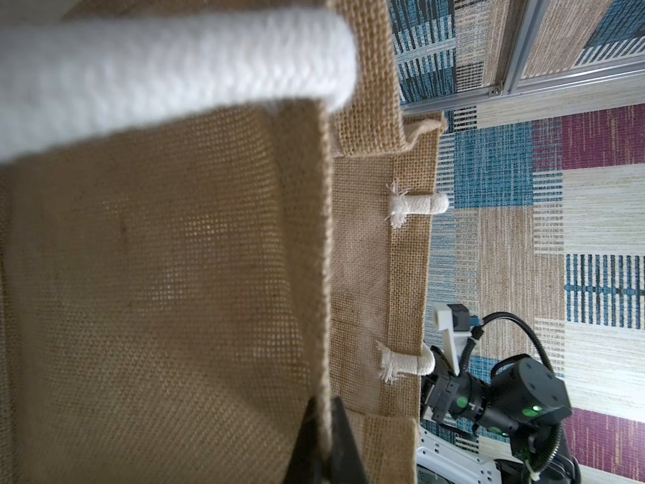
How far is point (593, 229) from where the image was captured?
2.119 feet

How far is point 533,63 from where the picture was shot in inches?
24.34

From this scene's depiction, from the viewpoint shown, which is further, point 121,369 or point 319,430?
point 121,369

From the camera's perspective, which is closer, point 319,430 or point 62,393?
point 319,430

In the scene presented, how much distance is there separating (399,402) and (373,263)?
11.2 centimetres

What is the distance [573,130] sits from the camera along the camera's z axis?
0.663m

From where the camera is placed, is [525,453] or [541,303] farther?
[541,303]

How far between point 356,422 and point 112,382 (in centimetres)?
17.4

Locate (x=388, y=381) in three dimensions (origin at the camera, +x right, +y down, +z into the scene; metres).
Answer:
(0.058, 0.114, 0.235)

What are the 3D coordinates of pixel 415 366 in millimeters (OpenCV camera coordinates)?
(80, 101, 232)

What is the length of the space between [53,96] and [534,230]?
2.959ft

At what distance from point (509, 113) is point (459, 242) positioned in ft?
1.190

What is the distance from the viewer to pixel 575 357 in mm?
661

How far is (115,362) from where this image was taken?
120mm

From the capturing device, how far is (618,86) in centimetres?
62.3

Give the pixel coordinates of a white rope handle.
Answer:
(142, 75)

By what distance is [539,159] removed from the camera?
2.287ft

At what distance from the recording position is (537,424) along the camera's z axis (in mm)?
355
